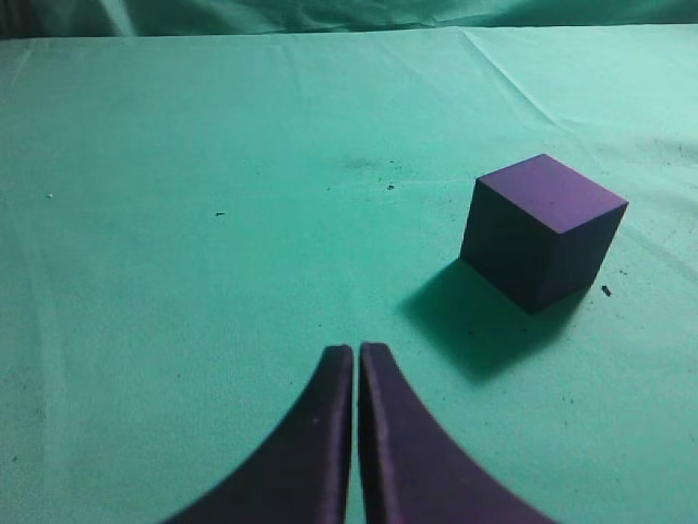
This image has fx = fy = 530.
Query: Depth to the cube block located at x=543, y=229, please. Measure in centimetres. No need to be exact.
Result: 28 centimetres.
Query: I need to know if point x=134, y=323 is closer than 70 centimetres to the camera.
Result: Yes.
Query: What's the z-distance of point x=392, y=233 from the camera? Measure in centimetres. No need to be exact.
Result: 37 centimetres.
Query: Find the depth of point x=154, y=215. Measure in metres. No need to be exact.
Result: 0.38 metres.
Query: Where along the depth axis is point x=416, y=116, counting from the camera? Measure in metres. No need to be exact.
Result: 0.50 metres.
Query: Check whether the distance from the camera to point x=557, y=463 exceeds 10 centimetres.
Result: Yes.
